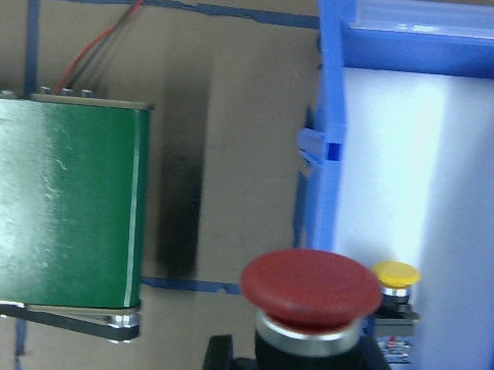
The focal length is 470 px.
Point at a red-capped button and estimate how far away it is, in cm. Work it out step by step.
Location: (310, 289)
Endpoints: (241, 290), (379, 290)
Size in the image = 379 - 241 = 138 px
True size ~ 3.9 cm
Distance from the camera = focal length * true size / size in the image = 470 * 3.9 / 138 = 13.3 cm
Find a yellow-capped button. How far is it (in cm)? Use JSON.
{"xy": [393, 274], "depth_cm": 37.5}
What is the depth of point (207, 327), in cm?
43.8
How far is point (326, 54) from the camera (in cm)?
30.5
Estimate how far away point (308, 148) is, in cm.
34.4
